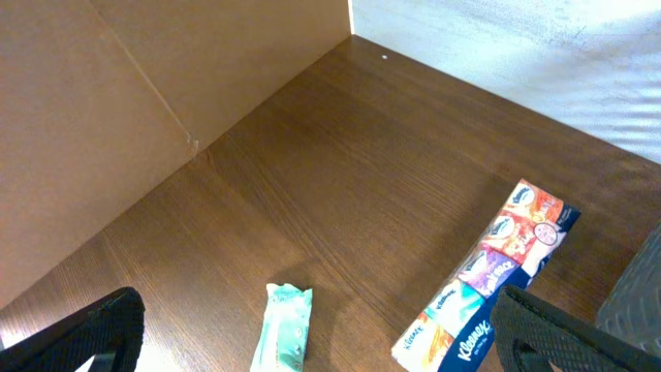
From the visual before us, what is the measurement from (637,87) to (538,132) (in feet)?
0.415

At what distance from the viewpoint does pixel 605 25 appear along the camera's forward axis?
40.4cm

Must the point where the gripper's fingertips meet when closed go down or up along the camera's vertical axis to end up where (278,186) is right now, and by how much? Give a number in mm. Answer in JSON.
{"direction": "up", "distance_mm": 34}

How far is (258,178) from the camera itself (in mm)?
564

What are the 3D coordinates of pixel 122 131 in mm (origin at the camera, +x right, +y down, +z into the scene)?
(-309, -82, 493)

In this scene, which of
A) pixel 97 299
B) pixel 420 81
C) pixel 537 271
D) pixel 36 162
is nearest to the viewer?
pixel 537 271

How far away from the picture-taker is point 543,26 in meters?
0.454

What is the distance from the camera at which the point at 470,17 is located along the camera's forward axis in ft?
1.708

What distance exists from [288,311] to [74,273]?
1.224 feet

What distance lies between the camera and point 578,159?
48.8cm

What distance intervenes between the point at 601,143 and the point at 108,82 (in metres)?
0.707

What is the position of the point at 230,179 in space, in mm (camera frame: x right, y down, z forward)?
(-171, -13, 572)

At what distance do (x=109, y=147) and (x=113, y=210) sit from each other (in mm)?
120

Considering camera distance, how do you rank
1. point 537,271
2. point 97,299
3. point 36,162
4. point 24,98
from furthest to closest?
point 97,299, point 36,162, point 24,98, point 537,271

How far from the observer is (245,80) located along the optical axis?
23.77 inches

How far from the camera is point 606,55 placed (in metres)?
0.424

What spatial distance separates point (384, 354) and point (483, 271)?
150 millimetres

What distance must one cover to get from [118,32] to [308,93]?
327 mm

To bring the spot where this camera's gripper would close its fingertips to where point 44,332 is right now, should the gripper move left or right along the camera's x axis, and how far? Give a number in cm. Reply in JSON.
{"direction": "left", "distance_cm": 5.5}

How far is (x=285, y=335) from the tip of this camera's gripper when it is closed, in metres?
0.326

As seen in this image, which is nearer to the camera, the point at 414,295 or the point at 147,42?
the point at 414,295

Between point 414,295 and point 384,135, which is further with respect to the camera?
point 384,135

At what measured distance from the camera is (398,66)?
66.1 cm

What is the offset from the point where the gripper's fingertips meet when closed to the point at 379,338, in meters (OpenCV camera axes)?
(0.059, 0.149, 0.307)

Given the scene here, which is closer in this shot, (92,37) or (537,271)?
(537,271)

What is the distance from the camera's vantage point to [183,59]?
19.67 inches

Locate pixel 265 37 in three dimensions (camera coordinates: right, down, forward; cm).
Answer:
(-11.5, -26.2, 58.7)
